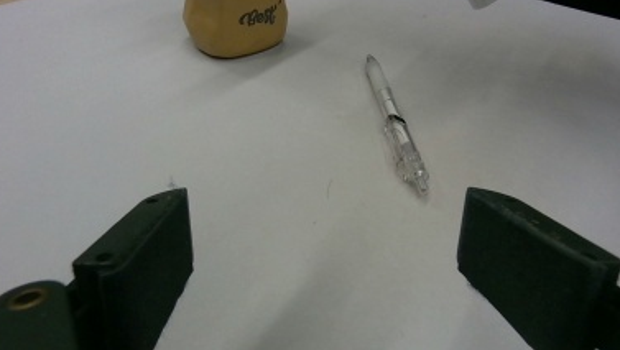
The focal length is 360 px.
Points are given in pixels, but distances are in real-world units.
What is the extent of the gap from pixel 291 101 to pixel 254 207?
0.331 feet

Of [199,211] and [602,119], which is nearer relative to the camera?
[199,211]

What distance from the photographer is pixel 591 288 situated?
6.3 centimetres

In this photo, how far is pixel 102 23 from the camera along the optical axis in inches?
12.26

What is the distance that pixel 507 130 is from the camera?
0.26 metres

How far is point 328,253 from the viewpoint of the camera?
0.575ft

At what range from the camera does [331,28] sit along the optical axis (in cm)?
34.6

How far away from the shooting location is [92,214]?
0.577 ft

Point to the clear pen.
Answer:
(395, 125)

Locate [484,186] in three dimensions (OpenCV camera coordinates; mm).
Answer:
(105, 7, 218)

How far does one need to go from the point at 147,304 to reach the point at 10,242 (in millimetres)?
139

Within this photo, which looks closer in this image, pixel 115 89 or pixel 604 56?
pixel 115 89

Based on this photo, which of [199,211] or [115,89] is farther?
[115,89]

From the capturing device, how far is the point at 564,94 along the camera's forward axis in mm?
305

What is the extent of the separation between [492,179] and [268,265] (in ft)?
0.49

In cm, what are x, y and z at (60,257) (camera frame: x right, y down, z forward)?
(-11.5, 3.8, 15.8)

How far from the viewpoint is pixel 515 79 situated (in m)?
0.31

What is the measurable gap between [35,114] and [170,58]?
0.10 metres
